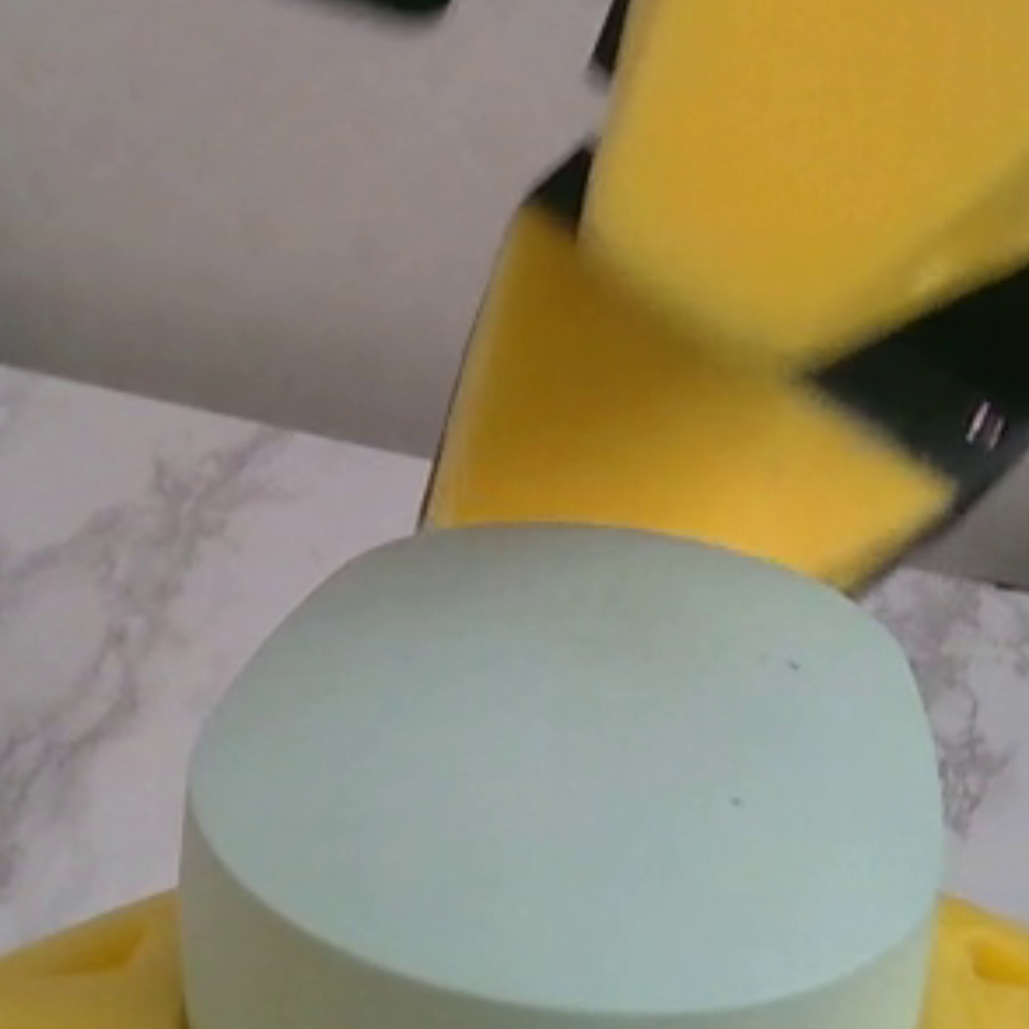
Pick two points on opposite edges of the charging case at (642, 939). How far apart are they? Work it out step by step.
Real span ≈ 3.4 cm
Edges: (183, 939), (929, 939)
Apparent span = 929 - 183 = 746 px
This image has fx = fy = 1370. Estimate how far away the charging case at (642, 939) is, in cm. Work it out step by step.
Depth = focal length × real span / apparent span = 1370 × 3.4 / 746 = 6.2 cm
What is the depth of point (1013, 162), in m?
0.070
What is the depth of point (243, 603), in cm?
62.6
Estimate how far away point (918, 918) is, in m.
0.060
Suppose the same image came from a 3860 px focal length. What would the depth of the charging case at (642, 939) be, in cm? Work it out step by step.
Depth = focal length × real span / apparent span = 3860 × 3.4 / 746 = 17.6 cm
